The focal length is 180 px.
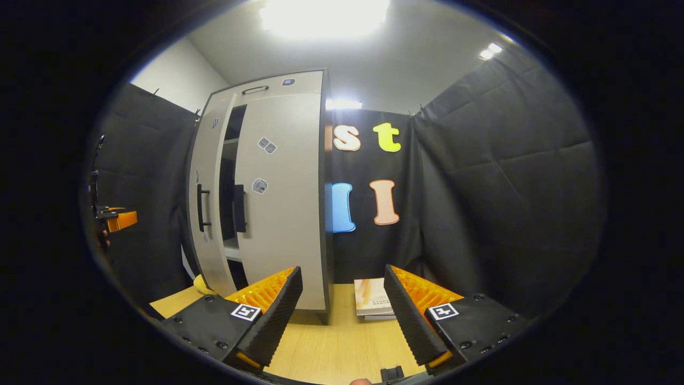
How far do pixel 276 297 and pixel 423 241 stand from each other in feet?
3.596

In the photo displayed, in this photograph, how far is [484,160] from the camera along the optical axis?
56.2 centimetres

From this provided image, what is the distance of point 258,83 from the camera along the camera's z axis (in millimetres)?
488

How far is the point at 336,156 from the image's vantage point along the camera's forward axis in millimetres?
1051

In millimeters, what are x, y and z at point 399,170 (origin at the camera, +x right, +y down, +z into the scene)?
(402, -207, 1112)

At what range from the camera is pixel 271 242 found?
1.495 ft

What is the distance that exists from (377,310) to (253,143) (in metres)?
0.800

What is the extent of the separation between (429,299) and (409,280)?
0.032 metres

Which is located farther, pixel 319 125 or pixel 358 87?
pixel 358 87

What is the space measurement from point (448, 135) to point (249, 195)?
41.36 inches

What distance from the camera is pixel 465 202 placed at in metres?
0.699

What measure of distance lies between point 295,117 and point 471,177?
0.829m

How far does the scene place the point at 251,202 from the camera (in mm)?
447

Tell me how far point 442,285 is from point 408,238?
43.5 centimetres

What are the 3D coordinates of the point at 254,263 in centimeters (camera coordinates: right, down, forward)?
(-27.9, 24.4, 45.2)

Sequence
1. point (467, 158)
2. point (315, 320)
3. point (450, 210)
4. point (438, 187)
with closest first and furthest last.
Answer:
point (315, 320) < point (467, 158) < point (450, 210) < point (438, 187)

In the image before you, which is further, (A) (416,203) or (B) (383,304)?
(A) (416,203)

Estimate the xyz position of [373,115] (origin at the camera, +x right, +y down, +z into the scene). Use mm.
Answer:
(246, -721, 1171)

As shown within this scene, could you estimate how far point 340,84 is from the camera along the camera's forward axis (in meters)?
1.195

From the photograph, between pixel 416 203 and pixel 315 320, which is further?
pixel 416 203

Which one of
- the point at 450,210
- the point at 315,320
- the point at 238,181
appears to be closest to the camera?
the point at 238,181

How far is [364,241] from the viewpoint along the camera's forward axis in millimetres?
985

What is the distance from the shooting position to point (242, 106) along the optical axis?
0.499 m
